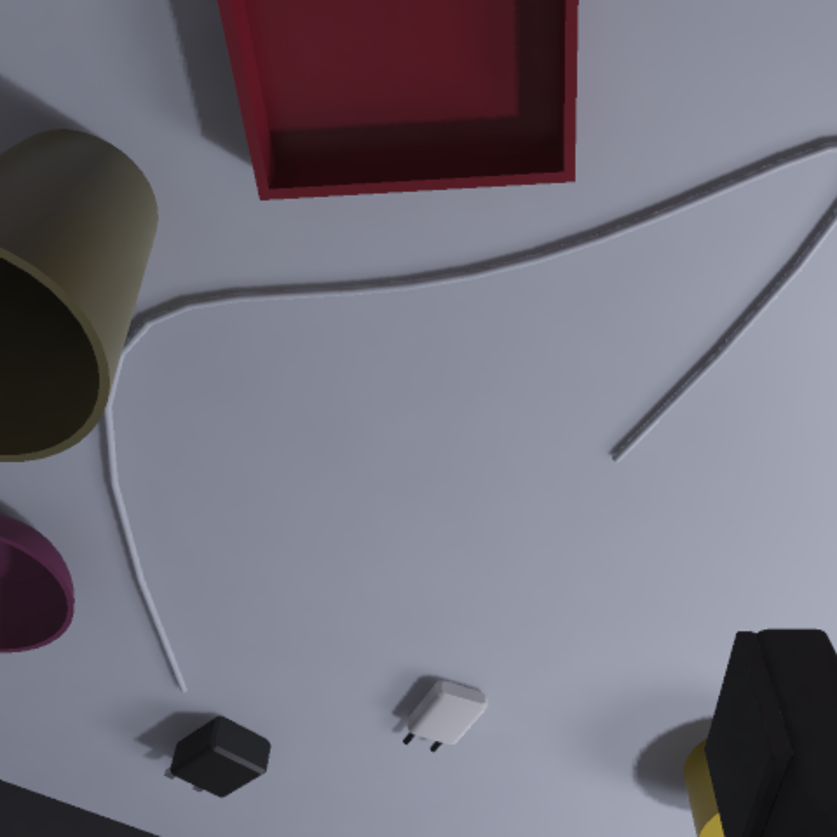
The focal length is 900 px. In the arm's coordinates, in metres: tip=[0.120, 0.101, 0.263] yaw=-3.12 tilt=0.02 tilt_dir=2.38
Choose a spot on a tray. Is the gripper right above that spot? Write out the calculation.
Tray: pixel (403, 93)
Spot straight below the gripper: (409, 44)
Error right in the image ~ -0.003 m
Error up in the image ~ -0.017 m
Image right, in the arm's axes = (cos(yaw), sin(yaw)) = (cos(-3.12), sin(-3.12)) = (-1.000, -0.022)
Image up, in the arm's axes = (-sin(yaw), cos(yaw)) = (0.022, -1.000)
Move = error right * image right + error up * image up = -0.003 * (-1.000, -0.022) + (-0.017) * (0.022, -1.000) = (0.003, 0.017) m
New position = tip + move = (0.120, 0.101) + (0.003, 0.017) = (0.123, 0.118) m
Length of the move = sqrt(0.003**2 + 0.017**2) = 0.017 m
Lined up (within 0.02 m)? 0.017 < 0.02, so yes
